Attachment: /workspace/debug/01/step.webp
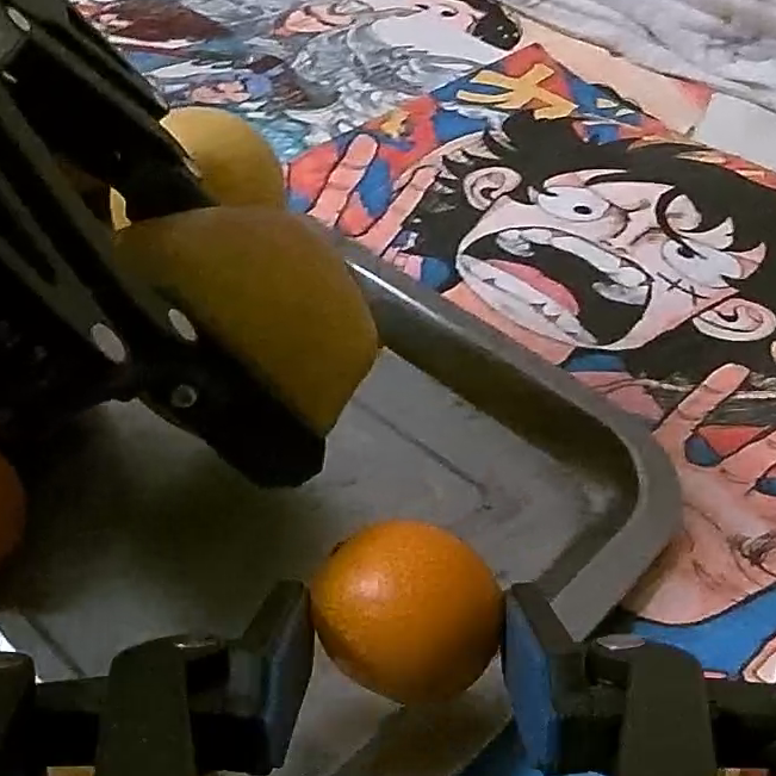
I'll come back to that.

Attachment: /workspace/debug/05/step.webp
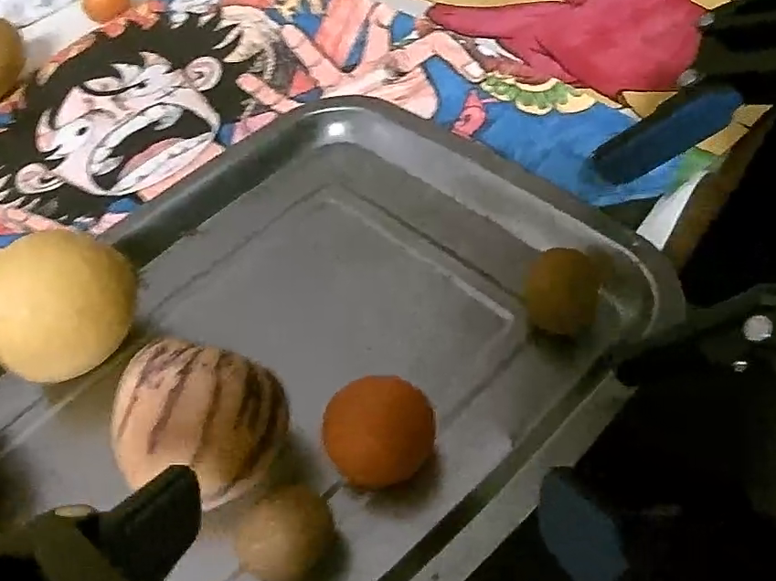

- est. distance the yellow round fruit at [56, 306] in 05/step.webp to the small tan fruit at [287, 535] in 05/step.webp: 4 inches
